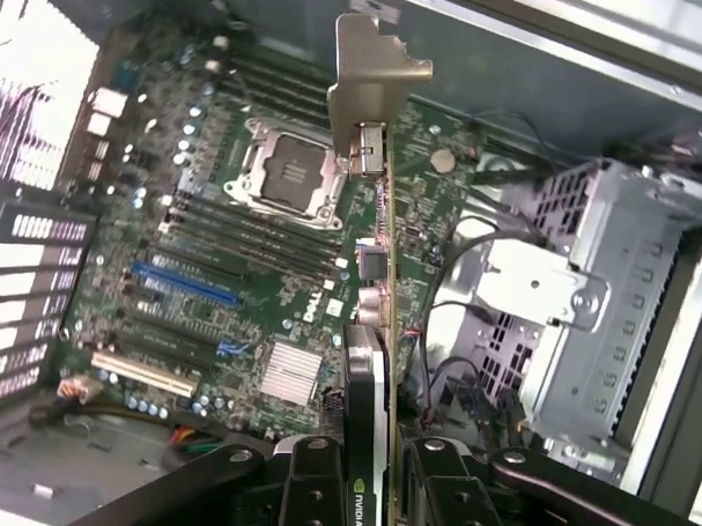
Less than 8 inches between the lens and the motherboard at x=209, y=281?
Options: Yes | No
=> No
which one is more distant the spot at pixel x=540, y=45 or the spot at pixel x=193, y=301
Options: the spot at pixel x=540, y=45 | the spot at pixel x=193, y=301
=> the spot at pixel x=193, y=301
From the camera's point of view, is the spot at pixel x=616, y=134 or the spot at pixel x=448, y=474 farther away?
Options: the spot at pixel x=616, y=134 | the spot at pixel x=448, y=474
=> the spot at pixel x=616, y=134
